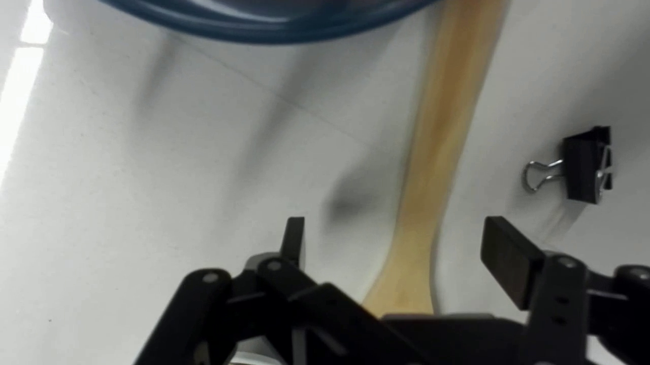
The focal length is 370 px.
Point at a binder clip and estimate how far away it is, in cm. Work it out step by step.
Location: (583, 165)
Edge pixels: (524, 166), (611, 164)
Apparent size = sqrt((611 - 524)^2 + (166 - 164)^2) = 87 px
Real size ≈ 4.1 cm
Depth = focal length * real size / apparent size = 370 * 4.1 / 87 = 17.4 cm
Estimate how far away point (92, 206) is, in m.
0.18
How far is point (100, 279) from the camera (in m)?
0.19
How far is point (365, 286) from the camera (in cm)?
20.4
